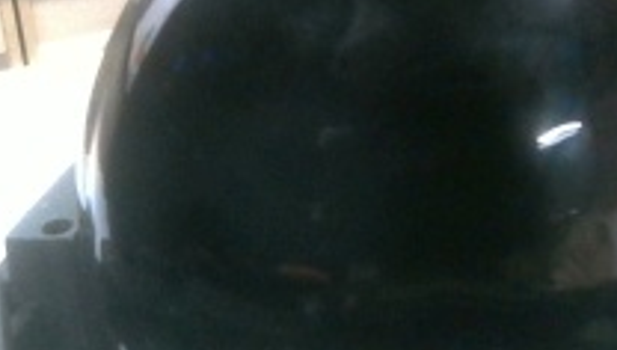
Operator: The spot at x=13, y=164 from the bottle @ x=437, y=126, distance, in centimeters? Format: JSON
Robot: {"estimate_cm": 32.8}
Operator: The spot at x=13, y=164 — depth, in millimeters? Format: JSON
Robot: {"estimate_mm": 342}
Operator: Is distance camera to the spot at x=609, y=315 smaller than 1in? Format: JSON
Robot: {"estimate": false}
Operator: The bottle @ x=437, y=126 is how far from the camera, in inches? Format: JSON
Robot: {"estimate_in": 2.4}
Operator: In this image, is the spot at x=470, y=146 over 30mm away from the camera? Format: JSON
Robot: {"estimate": true}
